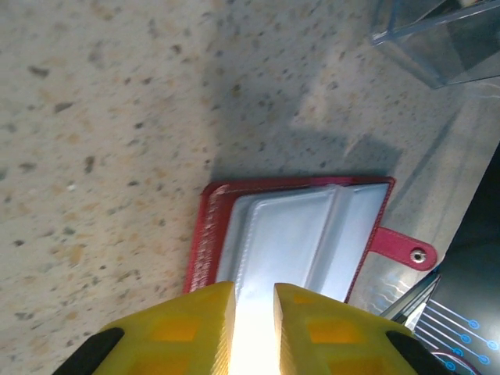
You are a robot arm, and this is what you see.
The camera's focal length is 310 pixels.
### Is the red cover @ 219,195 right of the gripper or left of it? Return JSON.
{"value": "left"}

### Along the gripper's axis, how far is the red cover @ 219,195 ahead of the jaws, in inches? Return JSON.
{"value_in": 0.7}

